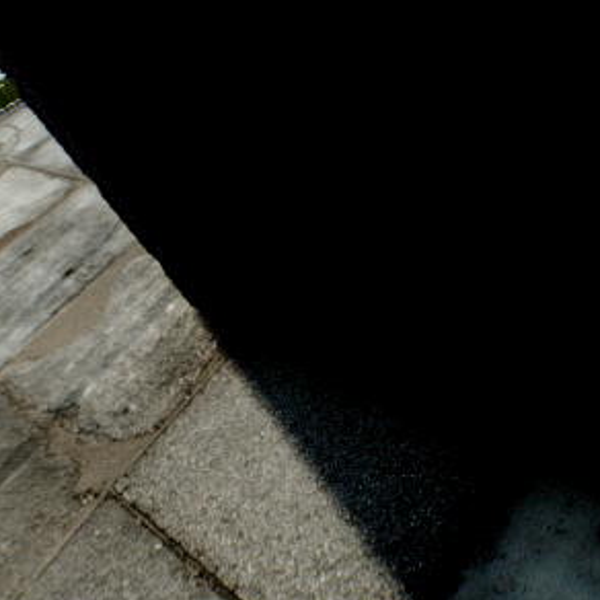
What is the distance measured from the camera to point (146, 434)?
4211mm

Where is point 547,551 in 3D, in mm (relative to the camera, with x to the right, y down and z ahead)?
(995, 973, 2622)

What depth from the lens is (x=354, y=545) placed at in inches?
121

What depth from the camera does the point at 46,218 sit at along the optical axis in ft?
23.8

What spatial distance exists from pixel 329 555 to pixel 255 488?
60cm

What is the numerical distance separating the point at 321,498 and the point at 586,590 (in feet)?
4.17

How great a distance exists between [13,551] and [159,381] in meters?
1.15

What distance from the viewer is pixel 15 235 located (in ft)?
23.9

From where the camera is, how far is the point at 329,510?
10.6 ft

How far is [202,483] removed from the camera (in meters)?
3.74

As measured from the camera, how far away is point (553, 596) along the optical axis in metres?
2.51

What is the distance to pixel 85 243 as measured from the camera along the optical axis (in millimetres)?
6418

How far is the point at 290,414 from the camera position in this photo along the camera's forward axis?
3765 millimetres

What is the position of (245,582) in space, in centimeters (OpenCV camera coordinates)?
(-20, 124, 322)

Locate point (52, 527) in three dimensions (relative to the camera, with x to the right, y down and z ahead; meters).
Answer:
(-1.31, 1.20, 4.06)
